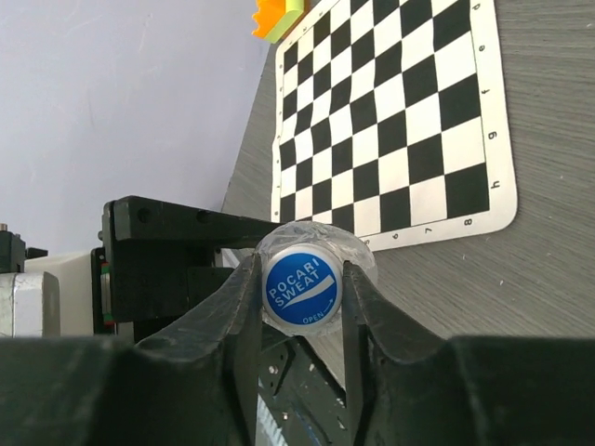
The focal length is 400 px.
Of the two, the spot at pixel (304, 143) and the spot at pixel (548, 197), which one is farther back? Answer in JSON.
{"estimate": "spot at pixel (304, 143)"}
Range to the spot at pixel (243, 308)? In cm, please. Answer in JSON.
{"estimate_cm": 9.7}
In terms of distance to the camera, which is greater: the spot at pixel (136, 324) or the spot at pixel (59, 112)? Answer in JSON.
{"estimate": "spot at pixel (59, 112)"}
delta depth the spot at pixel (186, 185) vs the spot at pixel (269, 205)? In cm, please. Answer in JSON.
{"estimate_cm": 18.1}
